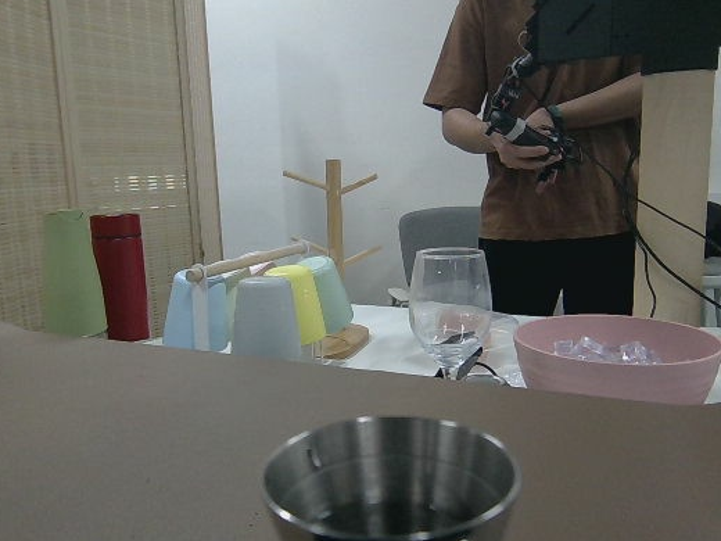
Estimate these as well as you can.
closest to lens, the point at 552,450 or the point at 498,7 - The point at 552,450
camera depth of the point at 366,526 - 0.206 m
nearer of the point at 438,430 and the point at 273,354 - The point at 438,430
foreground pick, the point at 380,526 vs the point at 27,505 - The point at 380,526
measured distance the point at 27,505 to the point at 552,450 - 0.296 m
